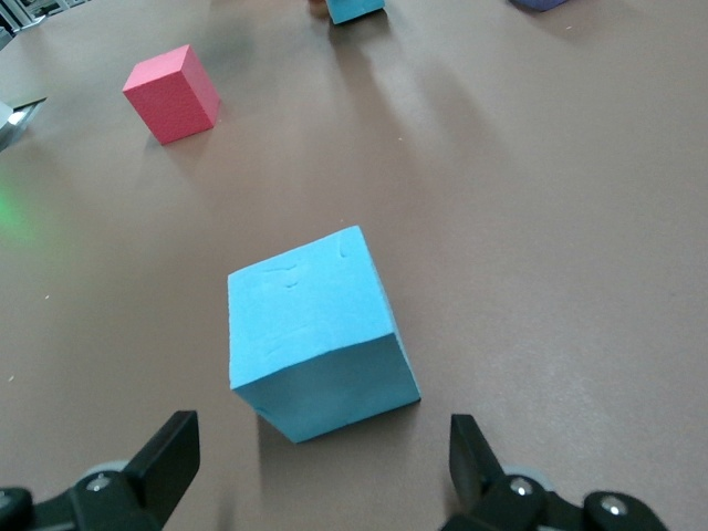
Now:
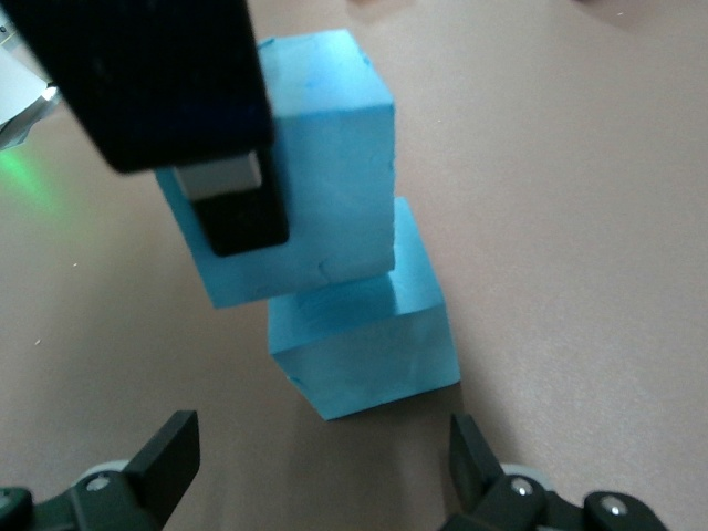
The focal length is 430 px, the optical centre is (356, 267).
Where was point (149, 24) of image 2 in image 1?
moved
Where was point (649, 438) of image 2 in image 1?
[594, 444]
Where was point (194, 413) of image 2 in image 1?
on the gripper
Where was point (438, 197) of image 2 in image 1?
[400, 216]
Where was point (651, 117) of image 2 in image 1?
[597, 131]
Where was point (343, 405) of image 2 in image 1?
[310, 428]
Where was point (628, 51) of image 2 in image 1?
[576, 65]
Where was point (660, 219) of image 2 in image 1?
[605, 231]
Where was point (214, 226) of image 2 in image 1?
moved
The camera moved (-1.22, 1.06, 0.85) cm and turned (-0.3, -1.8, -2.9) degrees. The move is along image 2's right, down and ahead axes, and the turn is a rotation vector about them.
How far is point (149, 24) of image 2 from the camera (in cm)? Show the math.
Same point in image 1: it moved, so can't triangulate
Depth by eye ≈ 6.4 cm
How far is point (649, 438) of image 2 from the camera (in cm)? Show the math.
Same point in image 1: (594, 444)
Lens distortion: small
Without the rotation = (594, 444) rotated by (0.3, 1.8, 2.9) degrees = (602, 457)
Shift in x = 602 - 649 = -47 px
Pixels from centre = 602 - 356 = 246 px
Depth = (focal length · move right - pixels from centre · move ahead) / shift = (430 · (-1.22) - 246 · 0.85) / (-47) = (-524.6 - 209.1) / (-47) = -733.7 / (-47) = 15.6 cm
